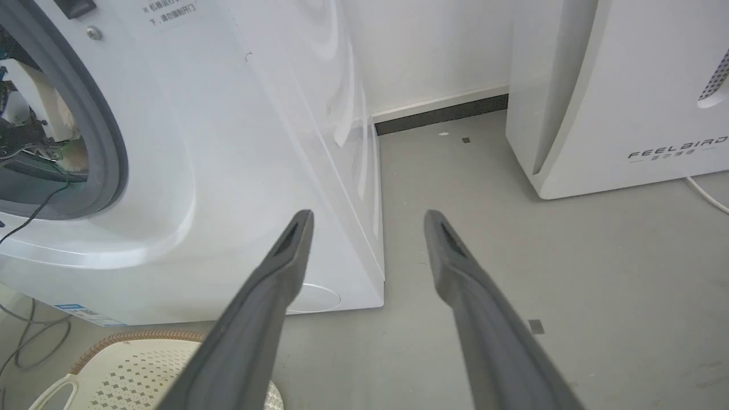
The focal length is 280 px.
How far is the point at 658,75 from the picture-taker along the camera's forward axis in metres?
0.318

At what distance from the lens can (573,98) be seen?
36.6 centimetres

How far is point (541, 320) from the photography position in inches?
15.84

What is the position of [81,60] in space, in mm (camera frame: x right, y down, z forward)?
(-200, -100, 188)

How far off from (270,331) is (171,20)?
0.179m

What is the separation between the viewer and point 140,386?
1.415 feet

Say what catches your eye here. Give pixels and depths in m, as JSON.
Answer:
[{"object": "white slanted FEELBIRD appliance", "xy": [627, 97], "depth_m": 0.343}]

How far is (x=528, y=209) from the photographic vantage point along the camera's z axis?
0.528m

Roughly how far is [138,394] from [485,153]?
807 mm

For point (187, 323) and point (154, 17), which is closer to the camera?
point (154, 17)

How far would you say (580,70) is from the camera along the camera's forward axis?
1.178 feet

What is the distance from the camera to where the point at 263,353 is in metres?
0.064

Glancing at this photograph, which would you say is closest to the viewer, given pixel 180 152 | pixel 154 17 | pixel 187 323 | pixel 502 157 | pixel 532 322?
pixel 154 17

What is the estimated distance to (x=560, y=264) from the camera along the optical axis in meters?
0.446

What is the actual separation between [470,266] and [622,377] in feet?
1.427

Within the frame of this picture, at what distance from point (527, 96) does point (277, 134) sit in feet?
1.470

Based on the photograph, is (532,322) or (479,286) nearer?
(479,286)

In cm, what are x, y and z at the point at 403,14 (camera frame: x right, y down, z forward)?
(8.5, -39.7, 58.9)
